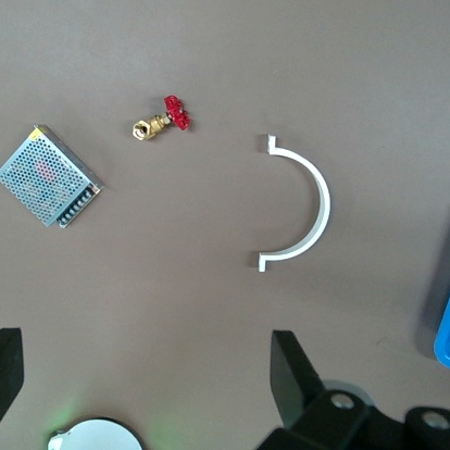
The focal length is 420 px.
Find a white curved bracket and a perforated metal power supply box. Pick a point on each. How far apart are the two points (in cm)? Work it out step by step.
White curved bracket: pixel (311, 238), depth ≈ 60.2 cm
Perforated metal power supply box: pixel (42, 173), depth ≈ 61.4 cm
Difference in the image plane ≈ 39.9 cm
Depth difference = 61.4 - 60.2 = 1.2 cm
Distance = √(difference in the image plane² + depth difference²) = √(39.9² + 1.2²) = 39.9 cm
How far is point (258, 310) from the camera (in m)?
0.654
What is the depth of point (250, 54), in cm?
58.5
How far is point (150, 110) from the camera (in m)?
0.614
